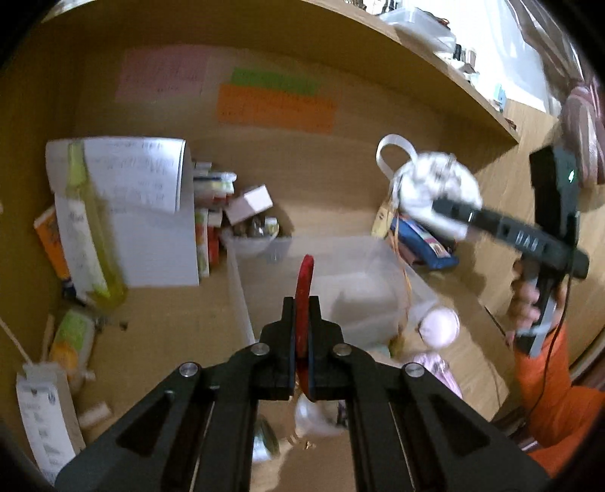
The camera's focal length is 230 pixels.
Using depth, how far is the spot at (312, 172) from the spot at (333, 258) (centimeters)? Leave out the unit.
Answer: 17.1
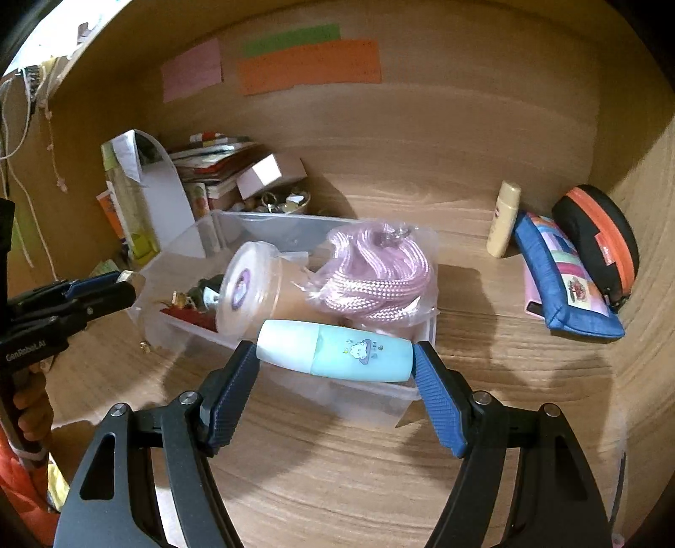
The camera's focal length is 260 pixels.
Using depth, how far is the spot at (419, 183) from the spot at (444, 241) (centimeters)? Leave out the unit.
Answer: 8.8
